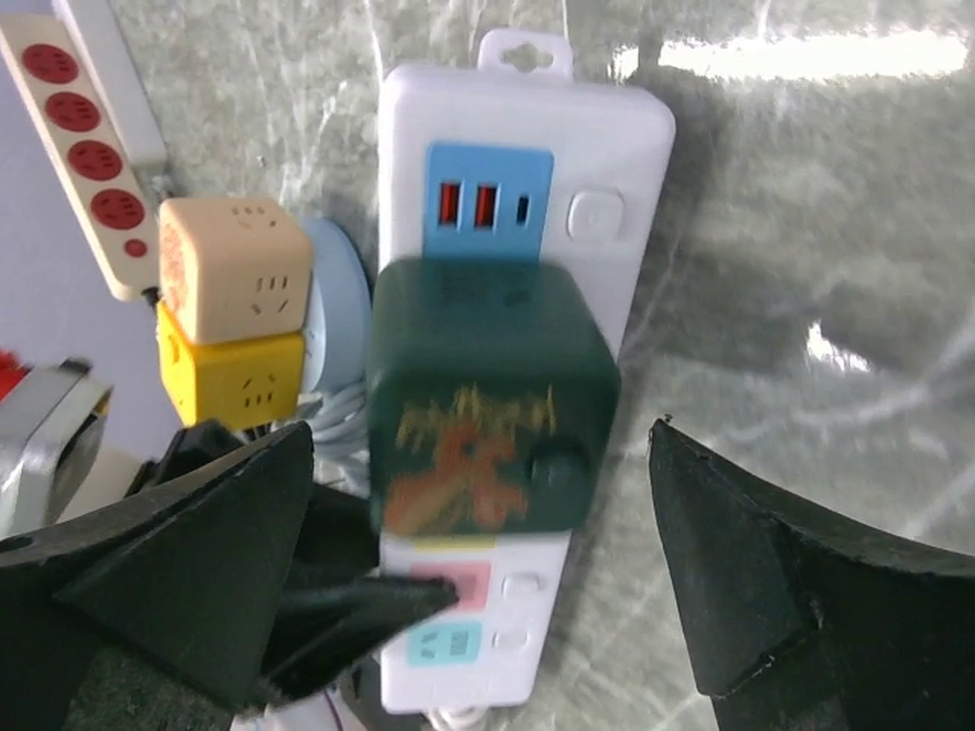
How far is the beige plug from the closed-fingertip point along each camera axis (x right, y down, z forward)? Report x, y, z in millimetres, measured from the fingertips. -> -116, -67, 124
